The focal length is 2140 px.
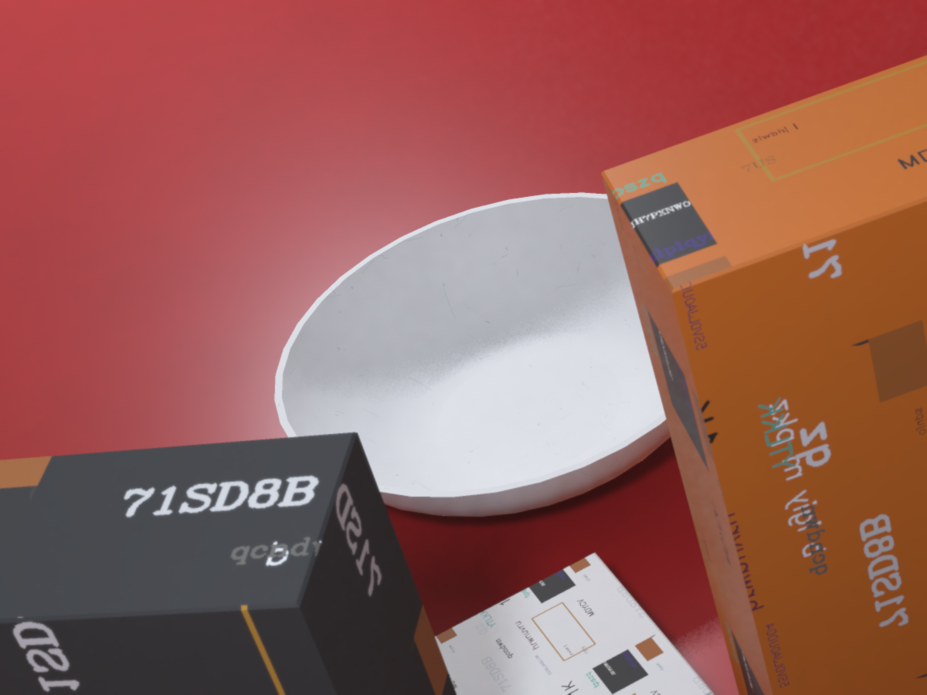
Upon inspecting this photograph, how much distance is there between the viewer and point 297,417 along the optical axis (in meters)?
0.837

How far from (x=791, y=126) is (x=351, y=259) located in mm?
433

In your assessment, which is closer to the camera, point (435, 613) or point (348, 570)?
point (348, 570)

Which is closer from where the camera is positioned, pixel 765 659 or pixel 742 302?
pixel 742 302

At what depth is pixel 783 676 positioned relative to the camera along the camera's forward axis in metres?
0.614

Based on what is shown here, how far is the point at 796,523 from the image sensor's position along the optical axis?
22.95 inches

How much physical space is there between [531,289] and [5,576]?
1.342 ft

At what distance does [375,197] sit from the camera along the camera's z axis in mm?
1021

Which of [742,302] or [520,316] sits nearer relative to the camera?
[742,302]

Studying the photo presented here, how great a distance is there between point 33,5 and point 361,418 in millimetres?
537

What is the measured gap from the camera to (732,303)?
537 mm

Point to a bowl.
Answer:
(483,361)

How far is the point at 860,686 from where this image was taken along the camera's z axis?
624 millimetres

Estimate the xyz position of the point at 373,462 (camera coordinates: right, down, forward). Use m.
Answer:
(-0.035, 0.045, 0.841)

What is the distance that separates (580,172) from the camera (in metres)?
0.991

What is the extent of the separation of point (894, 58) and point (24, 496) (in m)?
0.574

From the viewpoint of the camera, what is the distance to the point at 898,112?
56.7cm

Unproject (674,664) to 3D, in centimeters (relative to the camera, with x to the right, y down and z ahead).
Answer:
(6.9, 10.3, 69.6)
